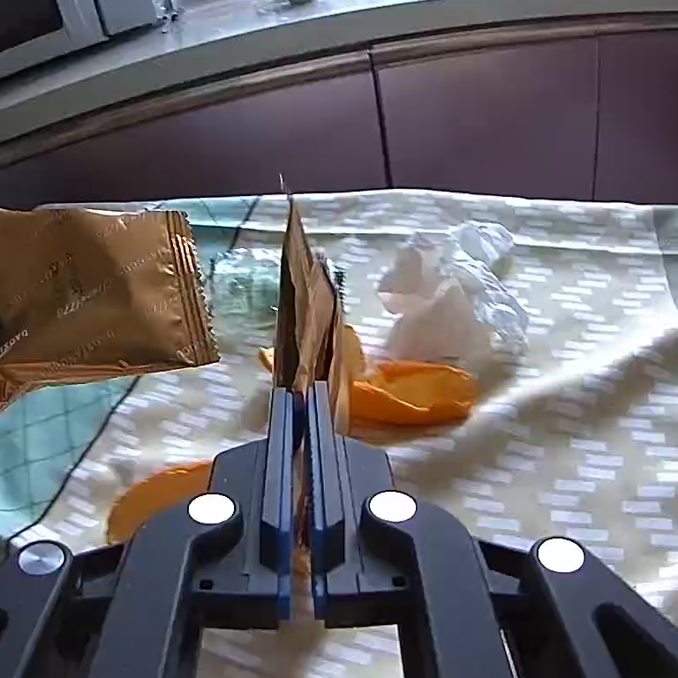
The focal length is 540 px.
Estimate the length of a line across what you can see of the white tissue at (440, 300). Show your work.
True size ≈ 5.8 cm
Endpoints: (389, 310), (505, 288)
Size in the image = √((505 - 389)² + (310 - 288)²) = 118 px
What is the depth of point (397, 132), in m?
0.67
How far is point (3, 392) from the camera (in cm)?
18.3
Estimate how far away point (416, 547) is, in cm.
6.9
